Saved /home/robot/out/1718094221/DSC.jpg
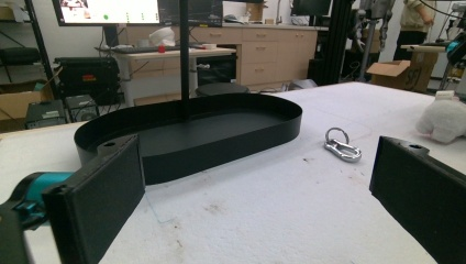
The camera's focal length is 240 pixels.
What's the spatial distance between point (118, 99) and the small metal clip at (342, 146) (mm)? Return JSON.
{"value_mm": 2678}

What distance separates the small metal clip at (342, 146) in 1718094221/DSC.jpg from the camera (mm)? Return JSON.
{"value_mm": 289}

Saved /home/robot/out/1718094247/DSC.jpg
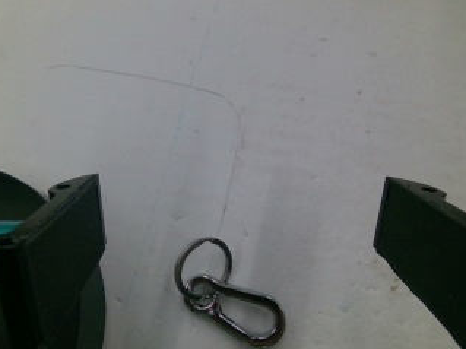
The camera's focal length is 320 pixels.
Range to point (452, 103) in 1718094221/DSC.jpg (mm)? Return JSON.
{"value_mm": 301}

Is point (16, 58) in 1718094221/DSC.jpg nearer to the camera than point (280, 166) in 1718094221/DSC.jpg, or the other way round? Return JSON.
{"value": "point (280, 166) in 1718094221/DSC.jpg"}

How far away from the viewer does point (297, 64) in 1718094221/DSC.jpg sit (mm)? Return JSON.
{"value_mm": 3358}

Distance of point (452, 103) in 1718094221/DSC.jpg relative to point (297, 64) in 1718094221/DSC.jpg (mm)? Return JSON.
{"value_mm": 3252}

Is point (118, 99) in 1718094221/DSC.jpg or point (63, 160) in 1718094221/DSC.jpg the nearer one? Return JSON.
{"value": "point (63, 160) in 1718094221/DSC.jpg"}

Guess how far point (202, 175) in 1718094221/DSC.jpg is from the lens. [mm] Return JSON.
{"value_mm": 235}

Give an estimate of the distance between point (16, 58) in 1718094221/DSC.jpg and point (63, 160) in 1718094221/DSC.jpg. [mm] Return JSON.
{"value_mm": 2599}

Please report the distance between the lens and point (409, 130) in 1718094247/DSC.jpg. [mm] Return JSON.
{"value_mm": 189}

